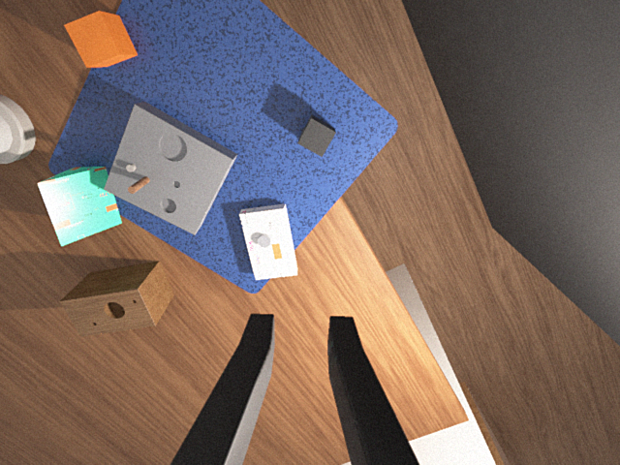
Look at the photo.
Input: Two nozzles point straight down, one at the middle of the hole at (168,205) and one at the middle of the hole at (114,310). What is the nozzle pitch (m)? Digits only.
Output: 0.17
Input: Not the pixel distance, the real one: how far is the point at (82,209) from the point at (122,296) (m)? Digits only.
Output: 0.13
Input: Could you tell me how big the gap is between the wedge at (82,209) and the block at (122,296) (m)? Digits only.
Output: 0.07
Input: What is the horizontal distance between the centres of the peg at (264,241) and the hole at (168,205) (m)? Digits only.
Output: 0.14
